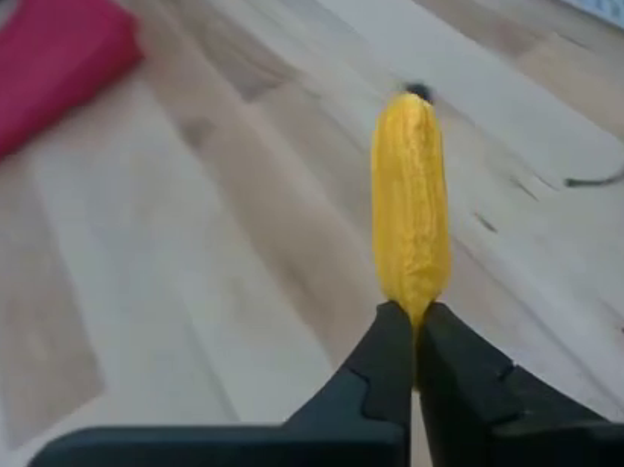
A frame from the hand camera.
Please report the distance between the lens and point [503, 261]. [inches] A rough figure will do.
8 inches
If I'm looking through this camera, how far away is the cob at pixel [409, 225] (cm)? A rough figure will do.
10 centimetres
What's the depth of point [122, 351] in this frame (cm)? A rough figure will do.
24 centimetres
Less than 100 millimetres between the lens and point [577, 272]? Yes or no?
no
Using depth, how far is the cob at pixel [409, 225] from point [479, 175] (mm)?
152 millimetres
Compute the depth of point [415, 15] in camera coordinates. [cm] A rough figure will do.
31 centimetres
